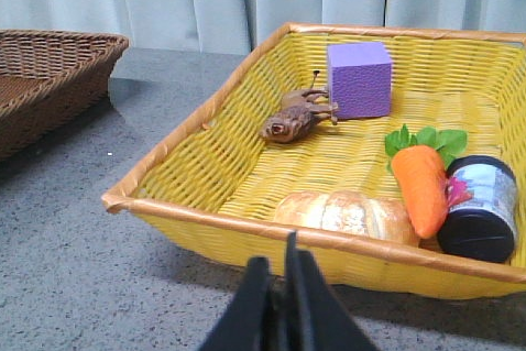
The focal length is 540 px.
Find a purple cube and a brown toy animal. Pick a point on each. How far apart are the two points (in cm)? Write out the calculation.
Purple cube: pixel (359, 66), depth ≈ 53.6 cm
Brown toy animal: pixel (300, 113), depth ≈ 52.3 cm
Offset across the image ≈ 7.5 cm
Depth offset = 53.6 - 52.3 = 1.3 cm
Straight-line distance = √(offset across the image² + depth offset²) = √(7.5² + 1.3²) = 7.6 cm
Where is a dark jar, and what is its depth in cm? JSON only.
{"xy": [479, 229], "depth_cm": 34.5}
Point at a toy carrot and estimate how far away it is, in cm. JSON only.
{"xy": [420, 155], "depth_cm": 40.7}
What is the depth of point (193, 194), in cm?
42.0
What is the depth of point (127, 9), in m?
0.851
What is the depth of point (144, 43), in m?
0.867
